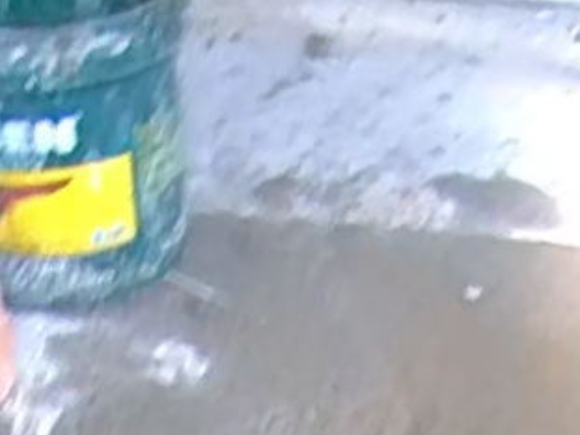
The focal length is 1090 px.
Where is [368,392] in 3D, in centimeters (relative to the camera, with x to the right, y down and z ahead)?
(7.6, 17.1, 105.3)

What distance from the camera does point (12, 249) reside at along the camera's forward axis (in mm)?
1099

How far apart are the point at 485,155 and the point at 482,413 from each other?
1.695ft

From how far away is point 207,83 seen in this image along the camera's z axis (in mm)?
1684

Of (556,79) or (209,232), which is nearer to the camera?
(209,232)

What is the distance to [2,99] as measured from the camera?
100.0cm

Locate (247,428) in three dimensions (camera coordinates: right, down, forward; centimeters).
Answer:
(-4.1, 20.0, 102.9)

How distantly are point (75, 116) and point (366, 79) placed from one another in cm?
72.8

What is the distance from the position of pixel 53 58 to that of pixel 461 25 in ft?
3.50

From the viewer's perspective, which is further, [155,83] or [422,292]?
[422,292]

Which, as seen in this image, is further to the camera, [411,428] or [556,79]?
[556,79]

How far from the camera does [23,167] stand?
105.4 centimetres

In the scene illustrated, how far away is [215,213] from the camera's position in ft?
4.40

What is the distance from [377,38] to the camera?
1.78m

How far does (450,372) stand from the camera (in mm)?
1076

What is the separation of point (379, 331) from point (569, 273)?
0.922 ft

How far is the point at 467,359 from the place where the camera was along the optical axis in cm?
110.3

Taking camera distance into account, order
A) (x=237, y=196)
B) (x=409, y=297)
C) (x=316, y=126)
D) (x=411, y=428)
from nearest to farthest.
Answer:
(x=411, y=428), (x=409, y=297), (x=237, y=196), (x=316, y=126)

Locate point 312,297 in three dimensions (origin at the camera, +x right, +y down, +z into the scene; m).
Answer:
(0.024, 0.086, 1.167)

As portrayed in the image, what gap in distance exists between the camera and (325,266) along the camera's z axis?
47.74 inches

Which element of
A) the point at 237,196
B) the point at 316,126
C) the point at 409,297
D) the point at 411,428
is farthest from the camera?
the point at 316,126

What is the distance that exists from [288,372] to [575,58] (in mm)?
1058

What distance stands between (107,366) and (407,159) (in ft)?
1.88
